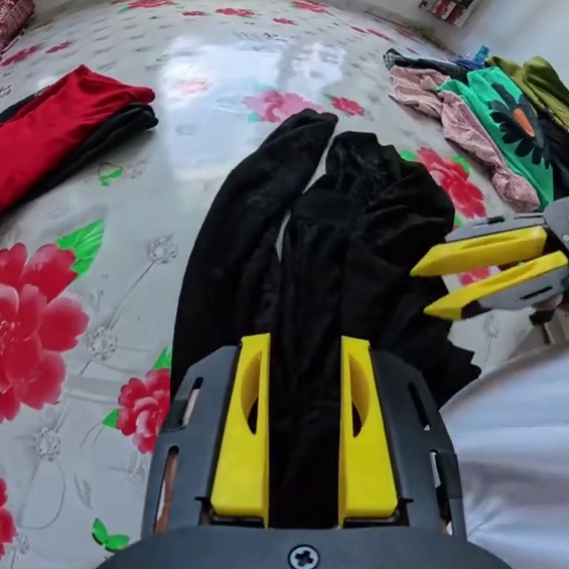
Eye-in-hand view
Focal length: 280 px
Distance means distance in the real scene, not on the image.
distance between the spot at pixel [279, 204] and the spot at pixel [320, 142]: 17.8 centimeters
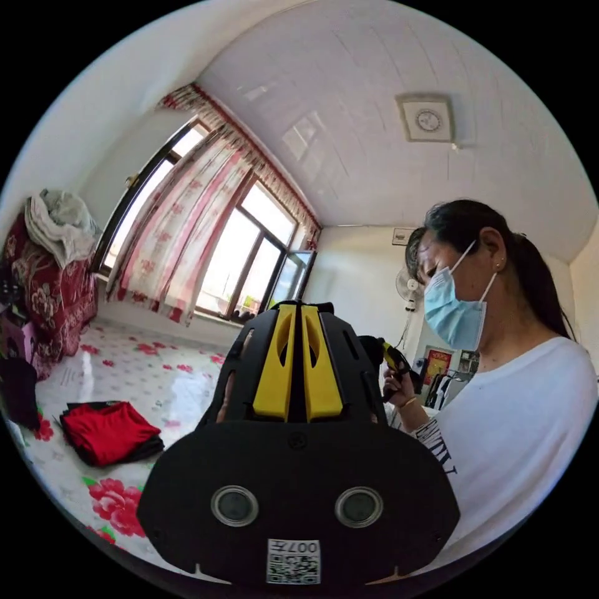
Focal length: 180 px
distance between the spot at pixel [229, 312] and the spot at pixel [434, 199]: 334.8 centimeters
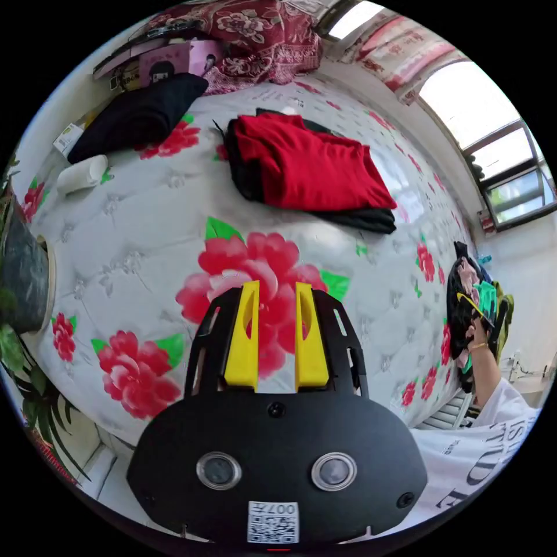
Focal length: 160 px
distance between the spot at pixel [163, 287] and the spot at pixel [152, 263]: 3.9 centimeters
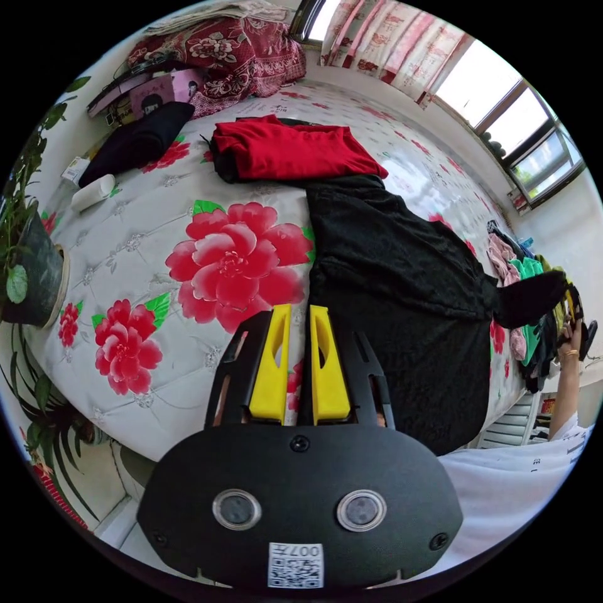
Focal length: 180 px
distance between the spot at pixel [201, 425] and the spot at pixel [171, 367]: 8.5 centimeters
